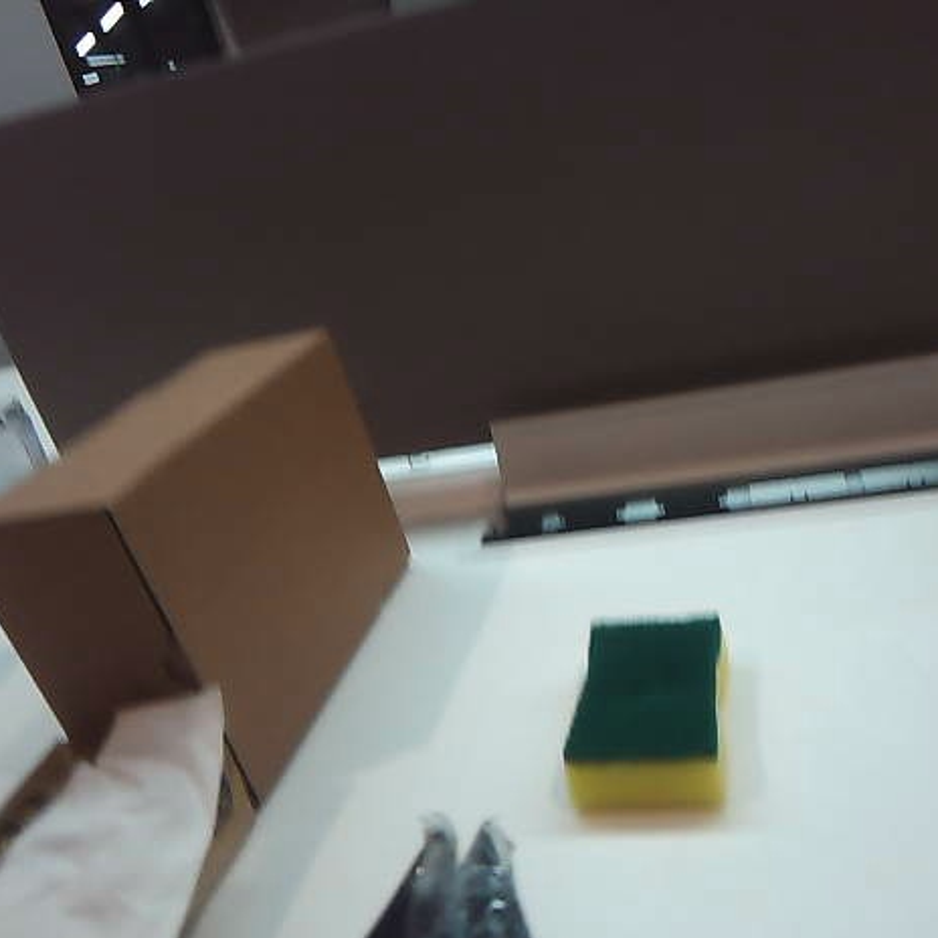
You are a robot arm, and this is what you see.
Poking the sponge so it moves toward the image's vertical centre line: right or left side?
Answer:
right
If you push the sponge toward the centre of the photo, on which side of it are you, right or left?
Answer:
right
